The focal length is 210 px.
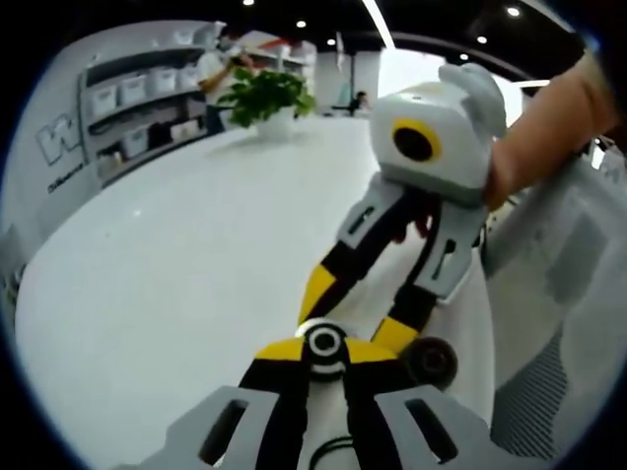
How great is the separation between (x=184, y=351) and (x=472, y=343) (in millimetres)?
239

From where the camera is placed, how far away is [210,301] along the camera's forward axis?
0.170m

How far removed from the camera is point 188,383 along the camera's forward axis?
10.5 cm

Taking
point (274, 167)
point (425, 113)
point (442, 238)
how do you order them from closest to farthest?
point (425, 113), point (442, 238), point (274, 167)

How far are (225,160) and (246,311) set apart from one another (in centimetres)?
52.1

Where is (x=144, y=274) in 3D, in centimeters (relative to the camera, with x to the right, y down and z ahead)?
(-20.8, 4.6, 19.2)

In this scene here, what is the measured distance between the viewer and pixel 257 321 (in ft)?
0.507

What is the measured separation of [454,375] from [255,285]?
180 millimetres

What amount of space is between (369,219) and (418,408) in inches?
4.69

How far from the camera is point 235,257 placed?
0.709ft

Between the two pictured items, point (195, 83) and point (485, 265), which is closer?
point (485, 265)

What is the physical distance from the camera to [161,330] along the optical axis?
0.138m

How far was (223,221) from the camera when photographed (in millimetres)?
277

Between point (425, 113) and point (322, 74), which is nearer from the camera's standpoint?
point (425, 113)

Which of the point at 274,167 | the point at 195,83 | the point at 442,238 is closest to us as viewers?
the point at 442,238

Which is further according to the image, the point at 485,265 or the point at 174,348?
the point at 485,265

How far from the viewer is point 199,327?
0.146 metres

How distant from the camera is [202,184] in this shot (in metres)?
0.401

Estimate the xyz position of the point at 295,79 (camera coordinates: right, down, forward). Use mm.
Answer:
(-69, -548, 587)

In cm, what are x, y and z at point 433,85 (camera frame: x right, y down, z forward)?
(6.8, -8.8, 8.3)

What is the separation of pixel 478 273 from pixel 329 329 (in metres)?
0.186

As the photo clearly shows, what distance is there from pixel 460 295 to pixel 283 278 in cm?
17.6

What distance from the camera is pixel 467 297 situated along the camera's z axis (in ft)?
0.523
